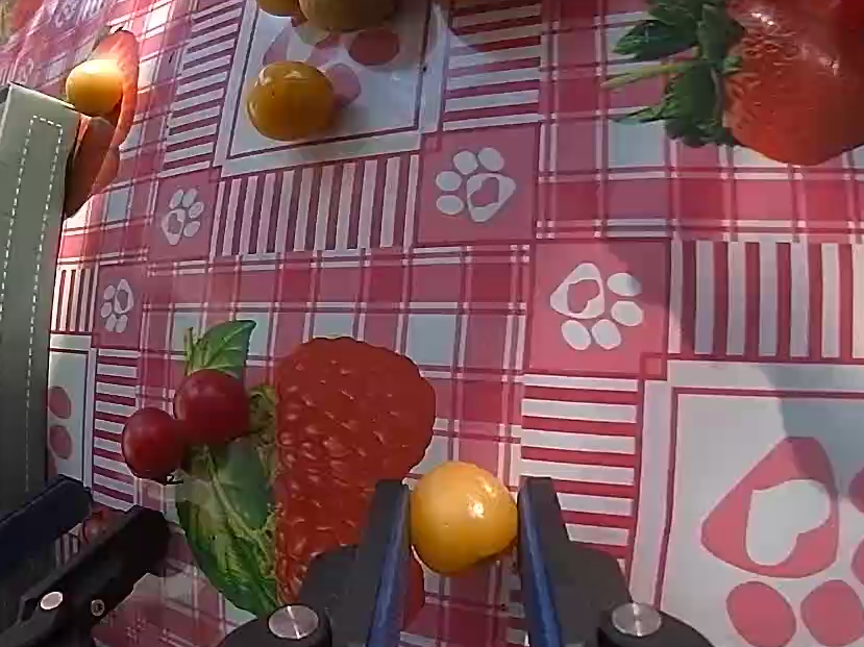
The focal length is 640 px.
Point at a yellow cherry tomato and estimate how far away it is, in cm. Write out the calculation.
Position in the image: (462, 517)
Edge pixels: (436, 468), (482, 561)
Apparent size = √((482 − 436)² + (561 − 468)²) = 104 px
True size ≈ 1.9 cm
Distance from the camera = focal length × true size / apparent size = 640 × 1.9 / 104 = 11.7 cm
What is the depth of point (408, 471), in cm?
14.6
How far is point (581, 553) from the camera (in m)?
0.10
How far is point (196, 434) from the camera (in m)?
0.16
